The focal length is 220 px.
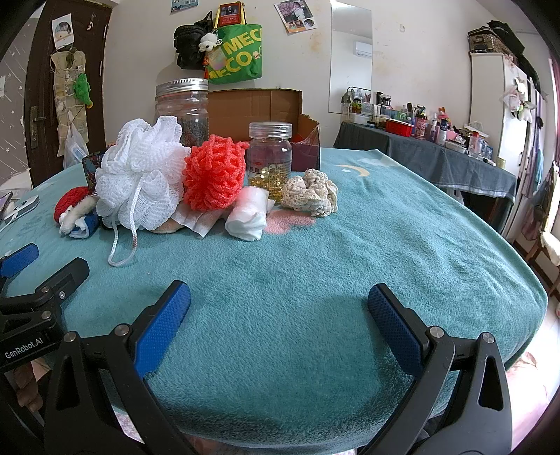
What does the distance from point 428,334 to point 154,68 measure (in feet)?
5.771

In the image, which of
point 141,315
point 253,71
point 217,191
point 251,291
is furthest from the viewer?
point 253,71

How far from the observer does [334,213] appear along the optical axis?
7.64 inches

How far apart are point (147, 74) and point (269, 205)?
164.3 centimetres

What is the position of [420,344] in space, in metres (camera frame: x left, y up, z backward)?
(-0.050, -0.042, -0.055)

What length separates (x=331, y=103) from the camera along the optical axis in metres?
1.220

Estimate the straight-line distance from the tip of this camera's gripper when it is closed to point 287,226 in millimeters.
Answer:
56

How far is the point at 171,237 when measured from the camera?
15.4 cm

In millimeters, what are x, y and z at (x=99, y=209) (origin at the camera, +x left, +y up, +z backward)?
(142, 11, -128)

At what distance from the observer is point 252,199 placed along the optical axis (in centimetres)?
16.4

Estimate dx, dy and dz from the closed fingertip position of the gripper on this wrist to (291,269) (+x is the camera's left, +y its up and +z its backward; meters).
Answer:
(-0.007, 0.008, 0.000)

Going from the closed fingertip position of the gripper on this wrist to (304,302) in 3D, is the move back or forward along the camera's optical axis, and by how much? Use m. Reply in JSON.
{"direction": "back", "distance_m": 0.023}

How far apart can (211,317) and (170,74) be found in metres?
1.607

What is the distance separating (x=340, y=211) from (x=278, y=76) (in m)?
1.310

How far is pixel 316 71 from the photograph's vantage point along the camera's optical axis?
1.113 metres

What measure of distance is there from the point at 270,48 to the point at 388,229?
1409 mm

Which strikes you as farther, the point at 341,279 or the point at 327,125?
the point at 327,125

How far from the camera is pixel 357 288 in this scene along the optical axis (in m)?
0.114

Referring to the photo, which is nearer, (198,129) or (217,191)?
(217,191)

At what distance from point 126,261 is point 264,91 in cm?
48.6

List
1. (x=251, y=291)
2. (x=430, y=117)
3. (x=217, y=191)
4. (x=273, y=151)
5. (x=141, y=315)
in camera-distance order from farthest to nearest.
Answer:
(x=430, y=117) → (x=273, y=151) → (x=217, y=191) → (x=251, y=291) → (x=141, y=315)

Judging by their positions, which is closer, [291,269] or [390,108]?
[291,269]

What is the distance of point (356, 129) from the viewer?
1011 mm

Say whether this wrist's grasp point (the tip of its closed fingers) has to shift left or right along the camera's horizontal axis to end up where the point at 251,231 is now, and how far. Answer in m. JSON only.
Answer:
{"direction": "left", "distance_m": 0.020}

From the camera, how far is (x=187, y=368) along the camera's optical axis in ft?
0.229

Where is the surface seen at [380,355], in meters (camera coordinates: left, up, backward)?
(-0.046, -0.059, -0.076)

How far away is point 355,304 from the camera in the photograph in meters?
0.104
